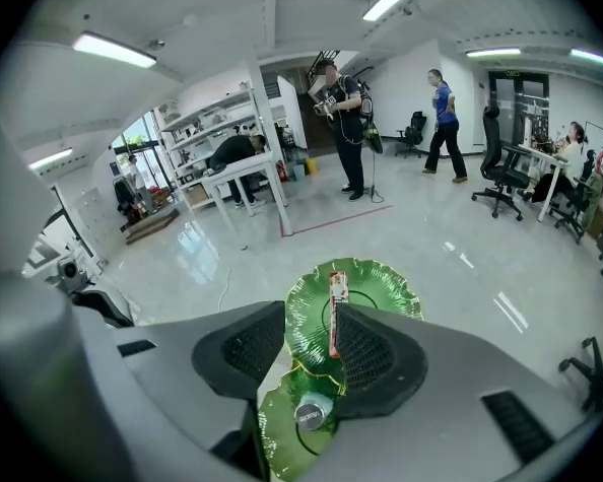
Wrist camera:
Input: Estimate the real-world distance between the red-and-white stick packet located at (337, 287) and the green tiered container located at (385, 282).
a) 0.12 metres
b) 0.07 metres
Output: b
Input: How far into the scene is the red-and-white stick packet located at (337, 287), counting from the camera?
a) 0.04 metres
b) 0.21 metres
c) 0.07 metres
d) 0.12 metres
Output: b
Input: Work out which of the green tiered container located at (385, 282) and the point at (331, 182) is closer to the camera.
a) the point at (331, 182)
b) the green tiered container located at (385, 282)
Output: b
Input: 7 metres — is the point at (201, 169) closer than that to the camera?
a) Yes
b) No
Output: a
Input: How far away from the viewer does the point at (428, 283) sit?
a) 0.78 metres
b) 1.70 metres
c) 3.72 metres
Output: a
